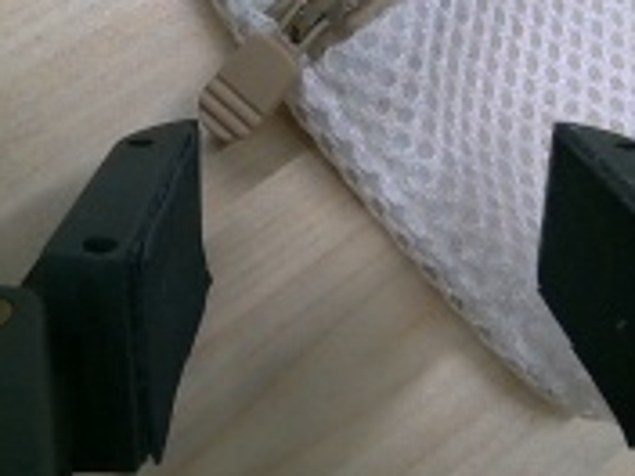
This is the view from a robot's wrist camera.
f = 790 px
Which is further into the scene, the spot at (279, 77) or the spot at (524, 423)? Format: JSON
Answer:
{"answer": "spot at (524, 423)"}
What's the camera depth reading for the spot at (488, 84)? I need it in centimetres. No need to be exact. Format: JSON
Answer:
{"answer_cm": 12}
Could you work out the distance between the spot at (279, 77) and the spot at (488, 84)? I need it in centimetres. No need to be exact. Format: JSON
Answer:
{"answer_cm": 4}
Checking: how far is the spot at (431, 297) from my camera right now? I need it in centimetres. No need to be exact. Format: JSON
Answer:
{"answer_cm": 12}
Answer this for the image: the spot at (535, 207) closer to the camera than the spot at (622, 243)? Format: JSON
Answer:
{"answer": false}
the camera and the spot at (593, 416) less than 5 centimetres apart? Format: JSON
Answer:
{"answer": false}
